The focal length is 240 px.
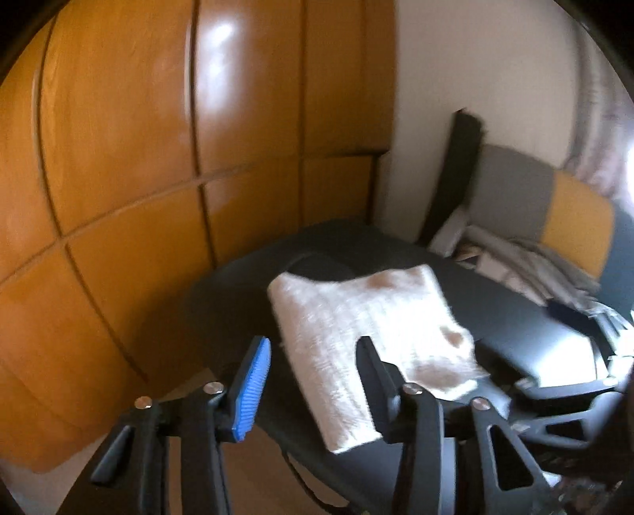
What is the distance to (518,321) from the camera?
0.395 meters

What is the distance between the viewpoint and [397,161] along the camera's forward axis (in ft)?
4.208

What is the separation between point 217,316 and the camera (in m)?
0.437

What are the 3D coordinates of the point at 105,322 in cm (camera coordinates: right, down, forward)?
(-52.9, 12.2, 46.1)

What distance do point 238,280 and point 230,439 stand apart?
482 millimetres

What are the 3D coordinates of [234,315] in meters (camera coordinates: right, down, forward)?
(-0.143, 0.076, 0.442)

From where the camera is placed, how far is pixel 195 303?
0.463 meters

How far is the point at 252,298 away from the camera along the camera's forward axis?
1.586 feet

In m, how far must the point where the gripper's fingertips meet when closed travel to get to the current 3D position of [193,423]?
0.080

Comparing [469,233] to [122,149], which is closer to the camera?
[122,149]

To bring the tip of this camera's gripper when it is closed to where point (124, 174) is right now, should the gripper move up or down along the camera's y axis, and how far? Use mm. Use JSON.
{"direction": "up", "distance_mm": 253}

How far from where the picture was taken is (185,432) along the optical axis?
57mm

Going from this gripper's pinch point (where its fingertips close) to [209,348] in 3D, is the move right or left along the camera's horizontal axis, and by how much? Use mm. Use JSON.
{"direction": "left", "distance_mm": 172}

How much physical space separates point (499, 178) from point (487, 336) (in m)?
0.819

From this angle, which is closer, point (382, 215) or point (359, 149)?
point (359, 149)

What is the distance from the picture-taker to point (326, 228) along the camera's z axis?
737 millimetres

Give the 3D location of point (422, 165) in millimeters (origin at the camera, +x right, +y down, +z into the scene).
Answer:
(633, -618, 1183)

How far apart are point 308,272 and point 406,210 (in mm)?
1099

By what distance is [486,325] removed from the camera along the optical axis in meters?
0.399

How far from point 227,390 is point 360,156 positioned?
1121 mm

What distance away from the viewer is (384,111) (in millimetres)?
1012

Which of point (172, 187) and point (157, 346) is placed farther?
point (157, 346)

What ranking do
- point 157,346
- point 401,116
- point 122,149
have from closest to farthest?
point 122,149
point 157,346
point 401,116

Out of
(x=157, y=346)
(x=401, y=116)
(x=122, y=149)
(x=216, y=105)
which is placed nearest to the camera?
(x=122, y=149)

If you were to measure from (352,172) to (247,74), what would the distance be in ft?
2.127

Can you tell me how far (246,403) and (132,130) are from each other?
57.2 cm

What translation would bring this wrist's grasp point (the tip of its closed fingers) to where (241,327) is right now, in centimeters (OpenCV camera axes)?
(-12.4, 5.8, 28.8)
